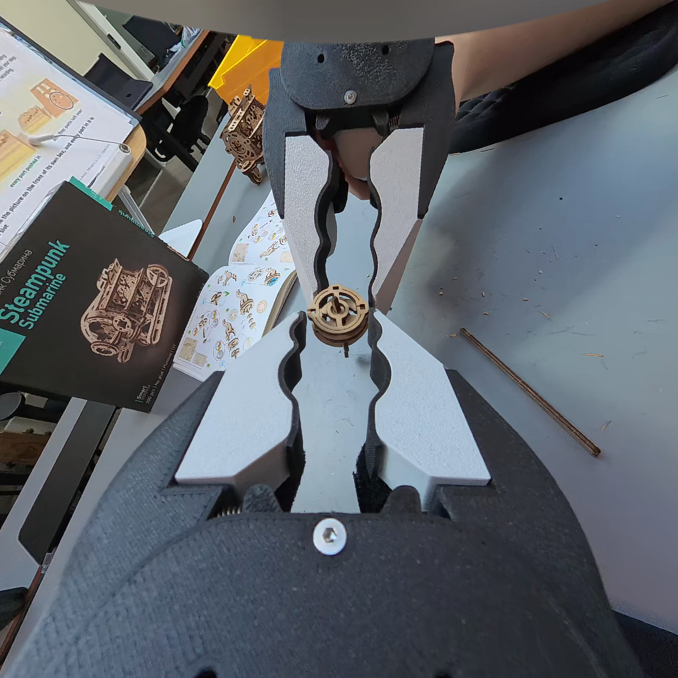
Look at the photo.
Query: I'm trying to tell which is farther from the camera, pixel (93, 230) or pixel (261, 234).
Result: pixel (261, 234)
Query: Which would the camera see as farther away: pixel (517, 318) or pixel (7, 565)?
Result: pixel (7, 565)
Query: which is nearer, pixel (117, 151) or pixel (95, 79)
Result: pixel (117, 151)
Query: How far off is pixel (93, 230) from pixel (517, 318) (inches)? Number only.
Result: 15.5
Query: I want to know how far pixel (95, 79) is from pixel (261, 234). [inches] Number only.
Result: 122.1
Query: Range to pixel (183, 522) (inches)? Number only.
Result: 2.2
